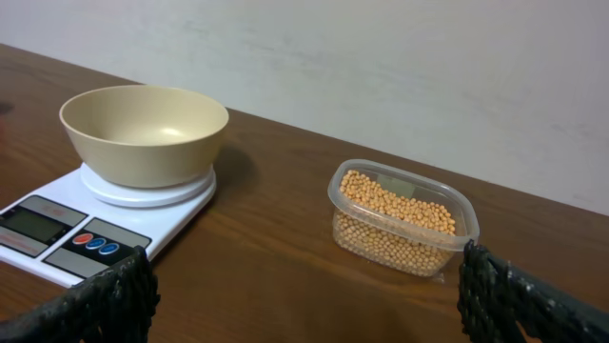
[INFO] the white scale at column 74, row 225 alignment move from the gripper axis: 216 mm to the left and 97 mm down.
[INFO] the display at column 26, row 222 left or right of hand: Left.
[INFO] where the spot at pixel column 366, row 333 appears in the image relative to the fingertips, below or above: Below.
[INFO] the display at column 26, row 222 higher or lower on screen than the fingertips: Higher.
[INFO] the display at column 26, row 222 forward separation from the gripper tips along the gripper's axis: 164 mm.
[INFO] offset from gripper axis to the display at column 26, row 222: 257 mm to the left and 91 mm down.
